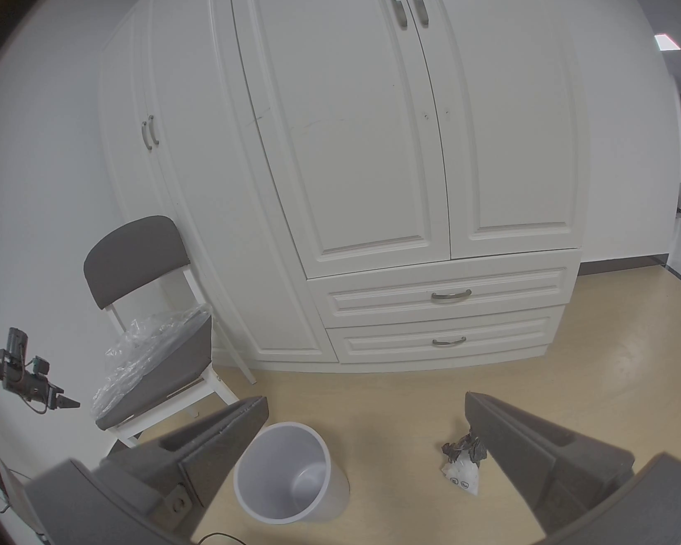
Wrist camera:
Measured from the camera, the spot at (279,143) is 467 millimeters away.
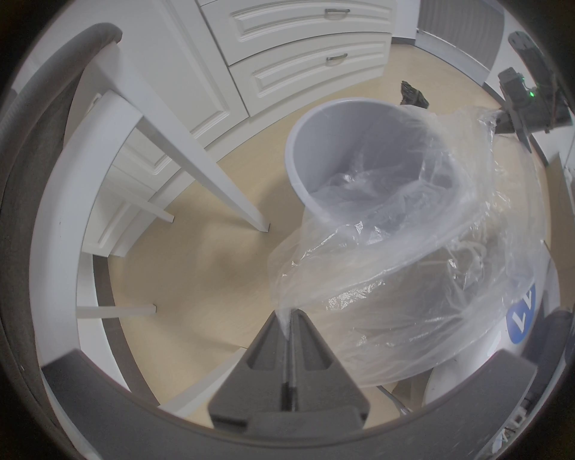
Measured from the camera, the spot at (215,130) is 404 millimeters away.
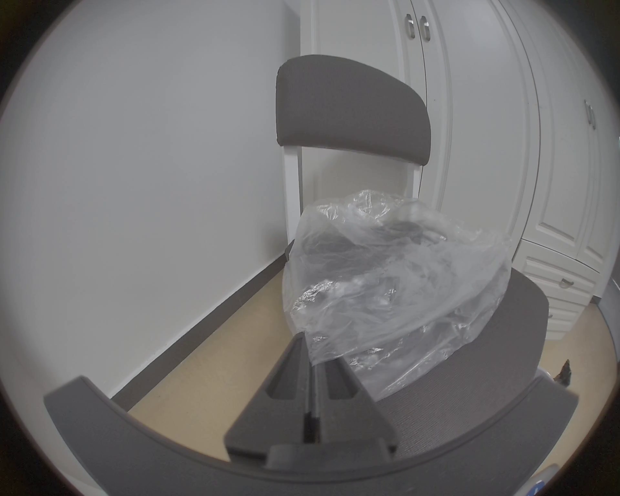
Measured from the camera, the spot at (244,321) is 646 millimeters away.
